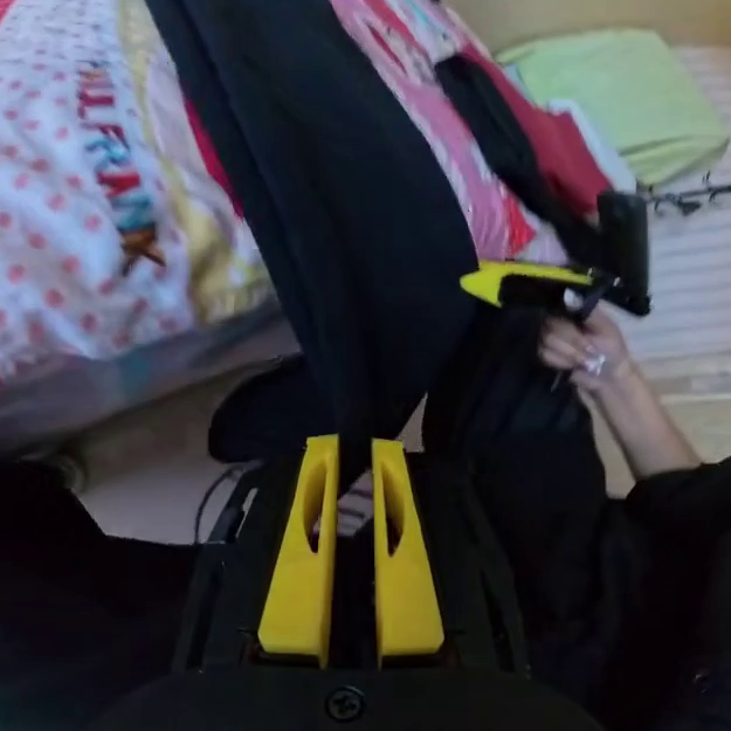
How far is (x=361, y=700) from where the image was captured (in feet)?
0.113

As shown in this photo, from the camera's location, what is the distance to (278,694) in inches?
1.35

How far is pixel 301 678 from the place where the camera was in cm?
3.7

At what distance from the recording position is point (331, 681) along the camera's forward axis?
0.037 metres

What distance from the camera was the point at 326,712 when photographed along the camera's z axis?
0.105ft

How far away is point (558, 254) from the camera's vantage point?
632 millimetres

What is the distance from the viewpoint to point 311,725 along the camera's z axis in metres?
0.030

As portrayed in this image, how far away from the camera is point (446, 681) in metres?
0.037
